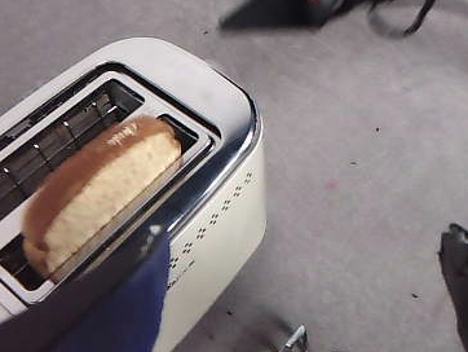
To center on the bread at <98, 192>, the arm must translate left.
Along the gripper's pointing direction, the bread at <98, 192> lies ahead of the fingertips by 19.6 cm.
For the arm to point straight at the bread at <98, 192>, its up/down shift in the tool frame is 8.5 cm down.
